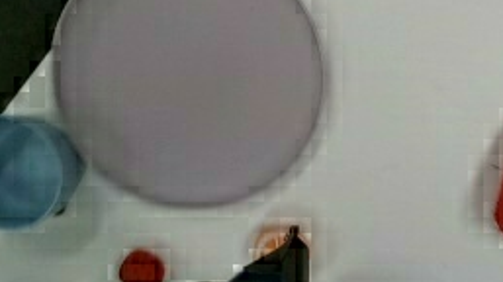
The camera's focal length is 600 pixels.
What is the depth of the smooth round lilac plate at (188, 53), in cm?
50.3
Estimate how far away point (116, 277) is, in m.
0.516
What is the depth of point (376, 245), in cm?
52.0
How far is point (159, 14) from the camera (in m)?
0.507
